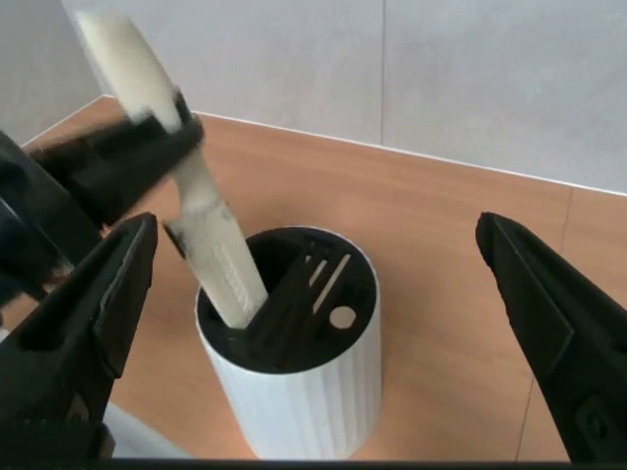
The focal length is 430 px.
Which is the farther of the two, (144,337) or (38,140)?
(38,140)

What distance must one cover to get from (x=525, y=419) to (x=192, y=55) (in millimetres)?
854

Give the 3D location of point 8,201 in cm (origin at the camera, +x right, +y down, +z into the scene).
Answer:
(-14.3, -1.6, 19.0)

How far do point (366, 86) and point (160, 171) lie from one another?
586 mm

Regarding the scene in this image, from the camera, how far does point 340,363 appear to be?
1.011 feet

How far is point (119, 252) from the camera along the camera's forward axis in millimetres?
99

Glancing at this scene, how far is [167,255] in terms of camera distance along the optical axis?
652 mm

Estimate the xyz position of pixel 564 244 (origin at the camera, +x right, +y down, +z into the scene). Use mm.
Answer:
(353, 14, 620)

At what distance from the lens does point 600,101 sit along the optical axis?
23.64 inches

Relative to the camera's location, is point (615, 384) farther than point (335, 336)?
No

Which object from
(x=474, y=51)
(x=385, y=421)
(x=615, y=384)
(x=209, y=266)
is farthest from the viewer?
(x=474, y=51)

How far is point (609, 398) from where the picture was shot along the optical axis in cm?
7.6

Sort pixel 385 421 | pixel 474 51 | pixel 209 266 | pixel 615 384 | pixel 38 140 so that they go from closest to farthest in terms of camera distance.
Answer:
1. pixel 615 384
2. pixel 209 266
3. pixel 385 421
4. pixel 474 51
5. pixel 38 140

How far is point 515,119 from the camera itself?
667 millimetres

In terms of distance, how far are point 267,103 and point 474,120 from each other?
15.92 inches

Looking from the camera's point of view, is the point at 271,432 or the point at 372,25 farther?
the point at 372,25

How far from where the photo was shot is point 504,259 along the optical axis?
115 mm

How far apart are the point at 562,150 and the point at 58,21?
1.077 m

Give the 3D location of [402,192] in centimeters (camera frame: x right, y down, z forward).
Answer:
(15.0, -7.3, 73.6)

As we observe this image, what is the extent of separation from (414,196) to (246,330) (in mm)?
475

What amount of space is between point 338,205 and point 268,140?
0.858 ft

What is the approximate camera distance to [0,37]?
0.863m

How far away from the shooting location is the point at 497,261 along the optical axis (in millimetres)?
120
